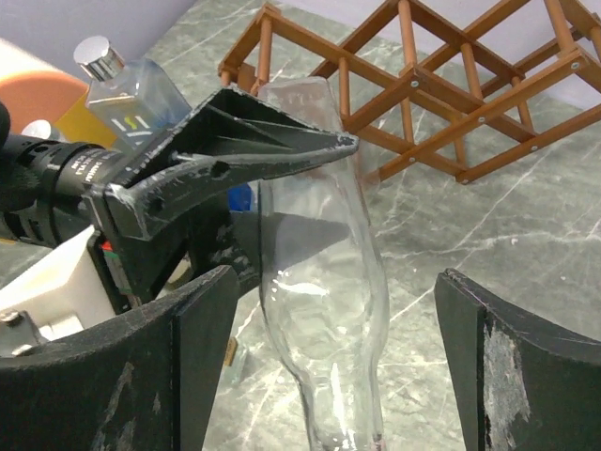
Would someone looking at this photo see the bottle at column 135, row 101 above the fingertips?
Yes
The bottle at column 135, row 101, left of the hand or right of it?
Left
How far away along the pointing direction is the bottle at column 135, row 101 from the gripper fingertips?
24.5 centimeters
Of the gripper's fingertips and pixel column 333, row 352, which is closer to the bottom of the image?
Pixel column 333, row 352
